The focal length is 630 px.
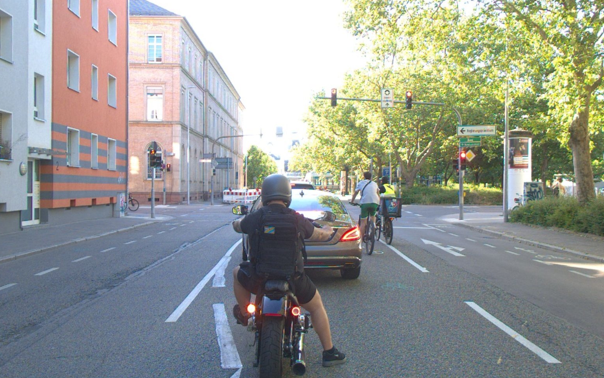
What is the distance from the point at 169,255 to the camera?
14.5 metres

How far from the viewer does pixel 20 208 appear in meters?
19.3

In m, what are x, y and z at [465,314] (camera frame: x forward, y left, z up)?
(7.72, -2.00, -1.46)

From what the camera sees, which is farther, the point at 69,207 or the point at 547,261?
the point at 69,207

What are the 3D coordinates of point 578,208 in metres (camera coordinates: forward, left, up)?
(20.57, -9.03, -0.59)

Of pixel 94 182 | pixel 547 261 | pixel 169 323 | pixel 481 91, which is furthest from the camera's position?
pixel 481 91

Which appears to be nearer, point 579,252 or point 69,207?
point 579,252

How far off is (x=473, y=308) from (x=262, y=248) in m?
4.08

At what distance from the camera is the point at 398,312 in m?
7.73

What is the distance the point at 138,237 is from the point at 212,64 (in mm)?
46470

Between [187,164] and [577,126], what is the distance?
35.7 metres

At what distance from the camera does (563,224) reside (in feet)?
69.9

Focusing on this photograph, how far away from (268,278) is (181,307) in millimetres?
3492

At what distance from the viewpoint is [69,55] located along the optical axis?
78.2 feet

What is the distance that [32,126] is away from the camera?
20.3 m

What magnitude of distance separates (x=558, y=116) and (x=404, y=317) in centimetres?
1689

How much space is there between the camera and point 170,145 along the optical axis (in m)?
48.3

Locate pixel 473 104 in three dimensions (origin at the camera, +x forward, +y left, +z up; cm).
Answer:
(4975, -1353, 640)

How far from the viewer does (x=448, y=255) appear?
14.6 metres

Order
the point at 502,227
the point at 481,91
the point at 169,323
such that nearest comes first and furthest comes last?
1. the point at 169,323
2. the point at 502,227
3. the point at 481,91

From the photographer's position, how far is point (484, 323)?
23.9 ft

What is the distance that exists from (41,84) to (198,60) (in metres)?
36.5

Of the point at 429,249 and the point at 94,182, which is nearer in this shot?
the point at 429,249
